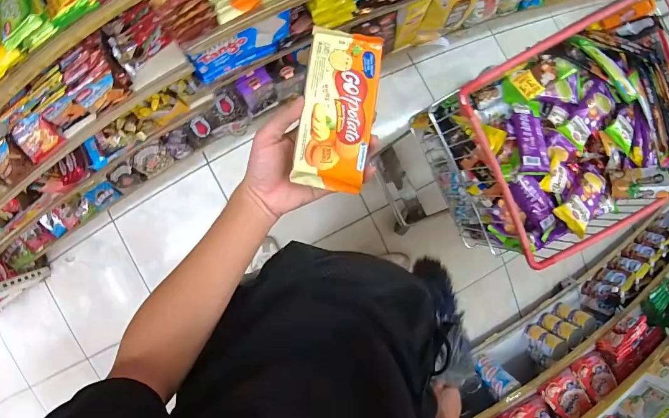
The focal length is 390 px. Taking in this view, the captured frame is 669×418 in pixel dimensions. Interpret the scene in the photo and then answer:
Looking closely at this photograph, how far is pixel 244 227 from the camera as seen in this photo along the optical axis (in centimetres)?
37.2

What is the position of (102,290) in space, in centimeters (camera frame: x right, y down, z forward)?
(-80.6, 27.0, 114.1)

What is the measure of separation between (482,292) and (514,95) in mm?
910

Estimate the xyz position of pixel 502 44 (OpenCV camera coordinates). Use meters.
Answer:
(0.704, -0.684, 1.374)

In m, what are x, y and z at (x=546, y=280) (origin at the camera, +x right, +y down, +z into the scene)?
(0.842, 0.249, 1.323)

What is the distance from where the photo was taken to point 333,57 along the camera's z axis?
1.138ft

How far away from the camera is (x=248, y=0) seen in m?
0.487

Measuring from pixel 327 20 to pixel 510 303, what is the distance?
1.149m

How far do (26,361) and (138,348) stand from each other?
1.356 metres

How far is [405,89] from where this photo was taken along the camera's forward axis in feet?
4.082

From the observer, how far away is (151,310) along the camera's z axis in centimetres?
31.6

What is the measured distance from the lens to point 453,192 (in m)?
0.744

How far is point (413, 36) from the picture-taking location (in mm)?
1057

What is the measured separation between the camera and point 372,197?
4.074 ft

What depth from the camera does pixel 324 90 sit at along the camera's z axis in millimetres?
350

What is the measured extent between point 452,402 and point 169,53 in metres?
0.769

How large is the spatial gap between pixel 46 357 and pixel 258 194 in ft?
4.505

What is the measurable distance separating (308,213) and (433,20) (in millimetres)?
709
